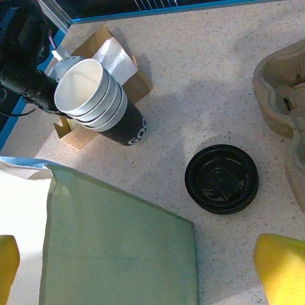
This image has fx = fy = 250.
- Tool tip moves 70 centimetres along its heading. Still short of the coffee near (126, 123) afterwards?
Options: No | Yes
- No
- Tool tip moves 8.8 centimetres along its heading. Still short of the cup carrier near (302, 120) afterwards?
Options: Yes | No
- Yes
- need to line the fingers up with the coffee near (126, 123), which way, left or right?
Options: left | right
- left
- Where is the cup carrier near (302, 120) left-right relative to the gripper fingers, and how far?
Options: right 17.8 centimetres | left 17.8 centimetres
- right 17.8 centimetres
